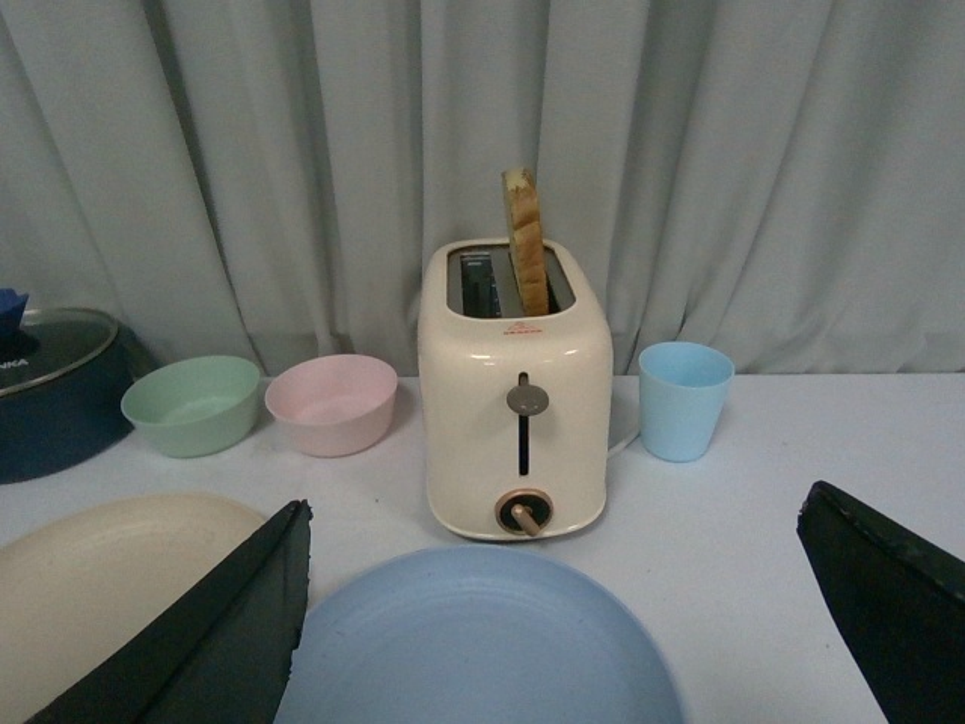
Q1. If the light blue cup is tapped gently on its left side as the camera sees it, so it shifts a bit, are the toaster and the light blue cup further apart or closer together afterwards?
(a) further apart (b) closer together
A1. (a)

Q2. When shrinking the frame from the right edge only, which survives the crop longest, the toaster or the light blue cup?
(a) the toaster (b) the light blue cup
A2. (a)

